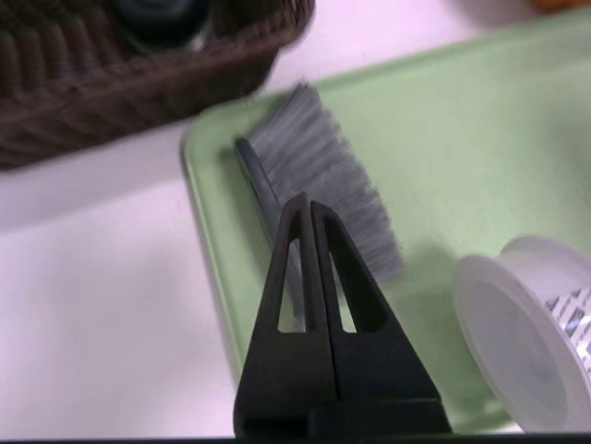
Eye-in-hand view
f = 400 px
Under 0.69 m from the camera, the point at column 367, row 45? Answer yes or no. Yes.
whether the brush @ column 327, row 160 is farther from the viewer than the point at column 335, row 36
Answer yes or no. No.
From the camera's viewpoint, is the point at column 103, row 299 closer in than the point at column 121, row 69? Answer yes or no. No.
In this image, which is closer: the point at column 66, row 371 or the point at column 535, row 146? The point at column 66, row 371.
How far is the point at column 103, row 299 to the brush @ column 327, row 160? About 0.182 m.
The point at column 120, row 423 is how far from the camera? About 0.245 m.
